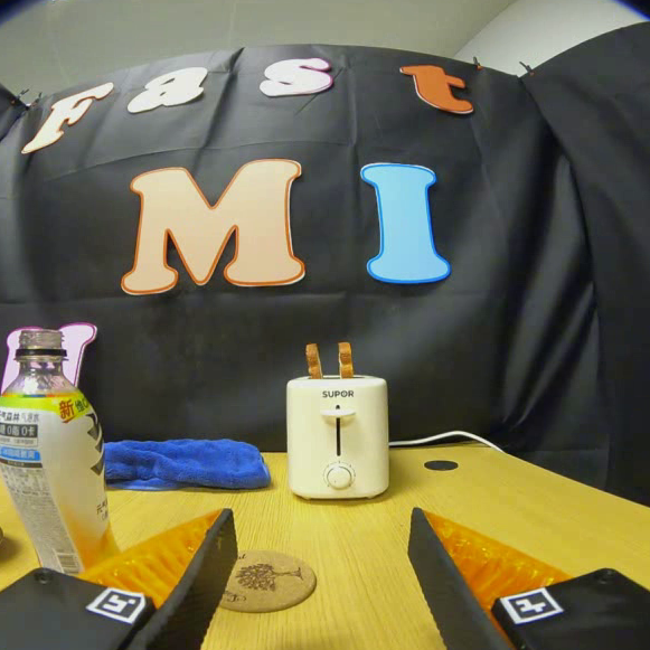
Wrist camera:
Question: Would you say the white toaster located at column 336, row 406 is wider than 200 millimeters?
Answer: no

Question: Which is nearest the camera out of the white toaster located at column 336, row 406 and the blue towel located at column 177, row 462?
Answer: white toaster

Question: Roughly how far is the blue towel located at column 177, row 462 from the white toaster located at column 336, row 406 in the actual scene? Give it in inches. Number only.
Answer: 11.4

